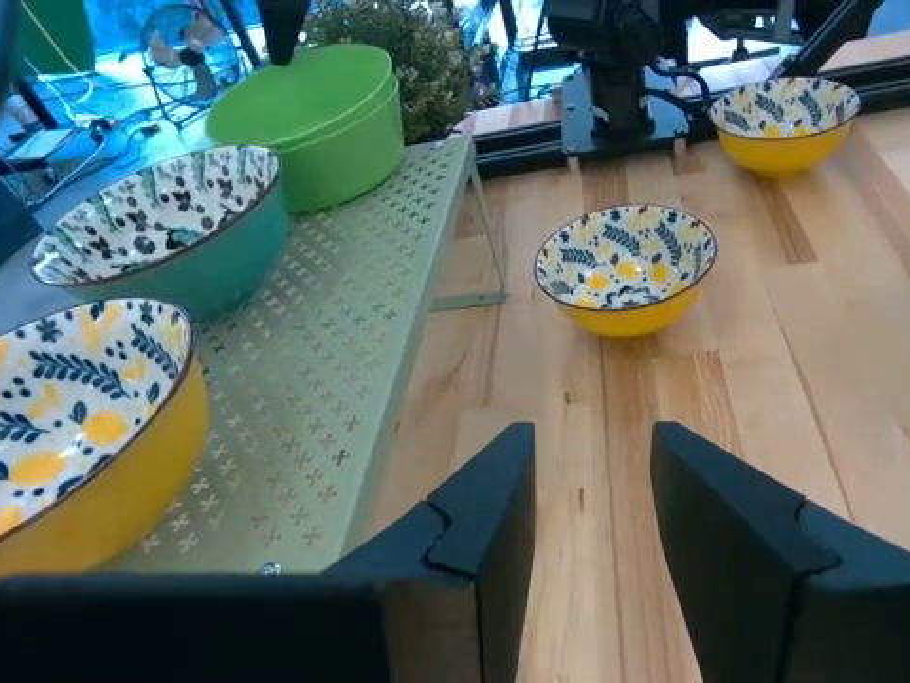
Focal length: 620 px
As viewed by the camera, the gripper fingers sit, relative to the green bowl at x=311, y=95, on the right.
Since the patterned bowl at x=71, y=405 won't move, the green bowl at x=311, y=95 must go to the left in the image to meet it.
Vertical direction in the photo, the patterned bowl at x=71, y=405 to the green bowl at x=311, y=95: up.
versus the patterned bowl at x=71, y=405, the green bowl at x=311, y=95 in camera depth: farther
